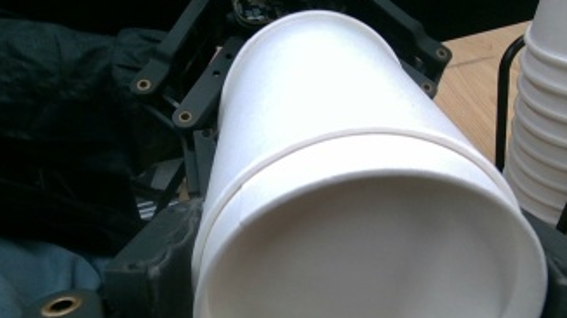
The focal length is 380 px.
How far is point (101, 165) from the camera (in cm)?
32.7
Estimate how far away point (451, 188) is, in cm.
6.1
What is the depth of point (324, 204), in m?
0.063
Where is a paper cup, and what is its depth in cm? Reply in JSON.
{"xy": [371, 294], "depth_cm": 7.2}
